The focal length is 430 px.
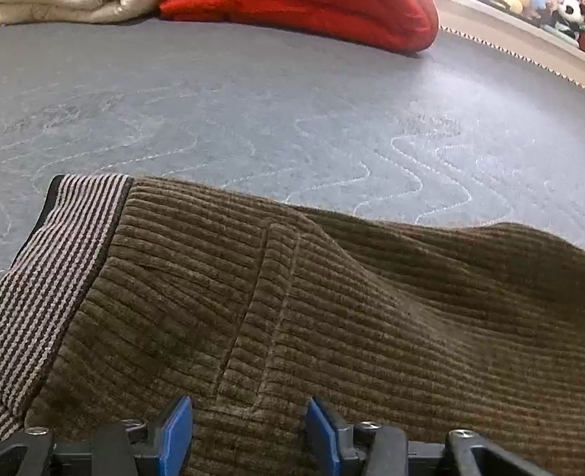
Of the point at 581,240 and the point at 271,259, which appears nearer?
the point at 271,259

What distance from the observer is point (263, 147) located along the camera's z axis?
1.279ft

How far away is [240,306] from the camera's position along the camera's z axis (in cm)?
16.3

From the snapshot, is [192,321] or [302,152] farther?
[302,152]

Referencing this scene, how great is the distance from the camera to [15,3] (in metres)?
0.698

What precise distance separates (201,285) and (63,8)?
34.22 inches

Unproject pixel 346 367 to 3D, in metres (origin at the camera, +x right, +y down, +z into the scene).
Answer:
(0.022, 0.050, 0.163)

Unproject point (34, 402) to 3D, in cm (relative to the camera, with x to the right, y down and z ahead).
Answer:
(-9.0, 5.5, 12.2)

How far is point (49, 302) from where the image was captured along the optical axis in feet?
0.458

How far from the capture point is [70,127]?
36.8 centimetres

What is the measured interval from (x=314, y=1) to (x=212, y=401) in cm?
81.9

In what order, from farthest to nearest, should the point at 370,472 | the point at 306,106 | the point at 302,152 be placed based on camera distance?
the point at 306,106, the point at 302,152, the point at 370,472

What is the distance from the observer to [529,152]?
560mm

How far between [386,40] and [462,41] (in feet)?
1.807

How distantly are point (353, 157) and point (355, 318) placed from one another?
265 millimetres

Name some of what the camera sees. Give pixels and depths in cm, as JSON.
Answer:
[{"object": "striped waistband", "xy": [46, 285], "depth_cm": 14.4}, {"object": "grey mattress", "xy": [206, 105], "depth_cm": 44.4}]

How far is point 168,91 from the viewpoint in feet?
1.527

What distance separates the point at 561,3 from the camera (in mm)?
1289
